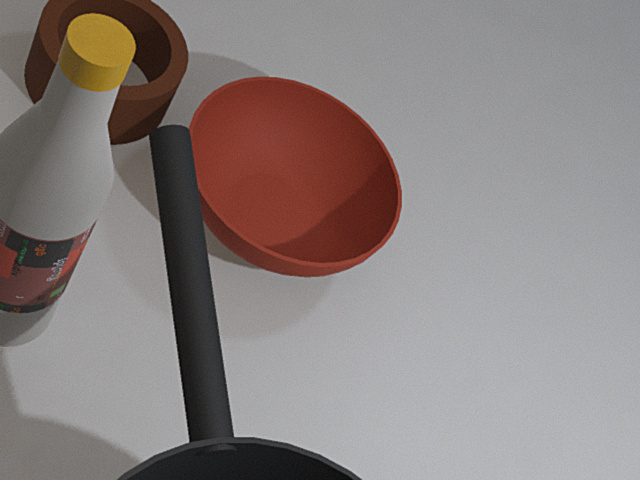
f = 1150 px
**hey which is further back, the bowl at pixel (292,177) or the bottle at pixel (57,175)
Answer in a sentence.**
That would be the bowl.

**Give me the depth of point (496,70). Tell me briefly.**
About 97 cm from the camera.

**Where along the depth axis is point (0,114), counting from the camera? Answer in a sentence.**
It's 74 cm away.

